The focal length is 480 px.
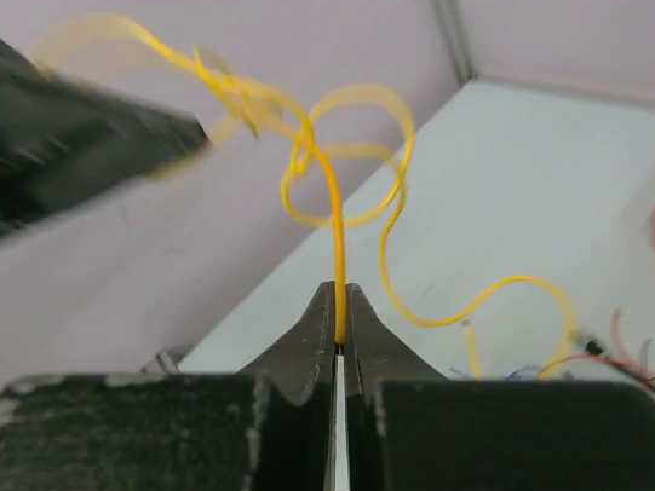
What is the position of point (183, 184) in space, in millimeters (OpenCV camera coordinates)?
(-202, -86, 672)

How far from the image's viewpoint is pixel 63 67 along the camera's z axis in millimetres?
542

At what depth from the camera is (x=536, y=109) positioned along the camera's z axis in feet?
2.377

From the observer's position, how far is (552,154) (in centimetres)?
65.1

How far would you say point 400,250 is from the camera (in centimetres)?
66.5

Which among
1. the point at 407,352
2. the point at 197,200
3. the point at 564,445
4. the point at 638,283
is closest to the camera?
the point at 564,445

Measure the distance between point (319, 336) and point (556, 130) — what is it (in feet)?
2.287

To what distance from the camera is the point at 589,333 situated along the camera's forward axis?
473 mm

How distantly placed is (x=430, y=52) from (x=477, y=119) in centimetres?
16.2

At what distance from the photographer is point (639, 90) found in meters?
0.635

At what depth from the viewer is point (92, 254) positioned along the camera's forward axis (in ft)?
2.093

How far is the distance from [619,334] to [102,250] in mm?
626

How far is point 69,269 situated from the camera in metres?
0.627

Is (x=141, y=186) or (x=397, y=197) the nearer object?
(x=141, y=186)

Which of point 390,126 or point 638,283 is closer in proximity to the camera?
point 638,283

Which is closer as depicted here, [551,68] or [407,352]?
[407,352]

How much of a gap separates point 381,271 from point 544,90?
0.411m

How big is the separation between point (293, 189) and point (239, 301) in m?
0.210

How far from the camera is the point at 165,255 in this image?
69.7 centimetres

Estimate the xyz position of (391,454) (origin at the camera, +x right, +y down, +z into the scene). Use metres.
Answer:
(0.004, 0.014, 0.031)

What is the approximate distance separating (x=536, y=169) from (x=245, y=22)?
0.447m

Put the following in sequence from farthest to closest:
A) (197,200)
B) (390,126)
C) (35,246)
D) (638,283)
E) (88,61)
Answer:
(390,126) > (197,200) > (35,246) > (88,61) > (638,283)

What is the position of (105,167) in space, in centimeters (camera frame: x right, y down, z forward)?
(-8.6, -3.0, 18.6)
